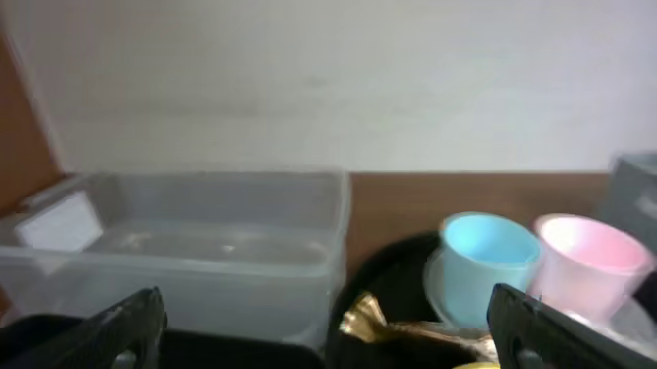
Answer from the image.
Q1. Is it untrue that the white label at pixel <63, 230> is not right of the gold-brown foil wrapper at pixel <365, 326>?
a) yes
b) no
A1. b)

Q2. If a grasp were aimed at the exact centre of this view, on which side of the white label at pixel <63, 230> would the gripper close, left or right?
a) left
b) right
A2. b)

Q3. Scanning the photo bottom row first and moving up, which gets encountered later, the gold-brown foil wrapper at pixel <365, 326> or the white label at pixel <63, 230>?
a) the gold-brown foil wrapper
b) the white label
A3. b)

